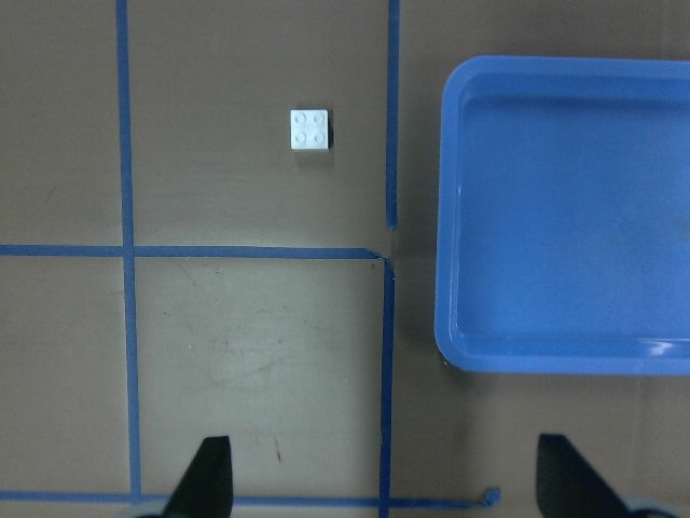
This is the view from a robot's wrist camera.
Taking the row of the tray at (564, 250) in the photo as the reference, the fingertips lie below it.
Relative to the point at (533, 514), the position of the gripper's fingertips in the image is higher.
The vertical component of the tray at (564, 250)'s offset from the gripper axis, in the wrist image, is 33 mm up.
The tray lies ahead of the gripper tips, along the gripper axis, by 307 mm.
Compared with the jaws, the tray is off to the right.
